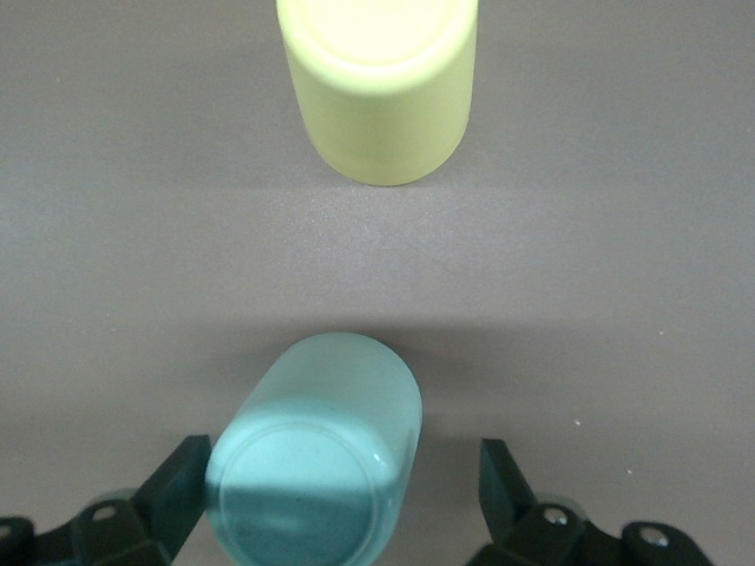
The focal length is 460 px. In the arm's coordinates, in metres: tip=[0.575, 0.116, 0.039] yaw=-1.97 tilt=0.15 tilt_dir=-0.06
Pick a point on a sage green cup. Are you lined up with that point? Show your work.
Sage green cup: at (314, 446)
Going straight down, the gripper lands at: (350, 450)
Gap right in the picture: about -0.003 m
Gap up in the picture: about 0.017 m
Picture right, in the arm's axes = (cos(yaw), sin(yaw)) = (cos(-1.97), sin(-1.97)) = (-0.389, -0.921)
Picture up, in the arm's axes = (-sin(yaw), cos(yaw)) = (0.921, -0.389)
Move = gap right * picture right + gap up * picture up = -0.003 * (-0.389, -0.921) + 0.017 * (0.921, -0.389) = (0.017, -0.004) m
Target = tip + move = (0.575, 0.116) + (0.017, -0.004) = (0.592, 0.112) m
Distance to move = sqrt(0.017^2 + (-0.004)^2) = 0.017 m
Lined up (within 0.02 m)? 0.017 < 0.02, so yes
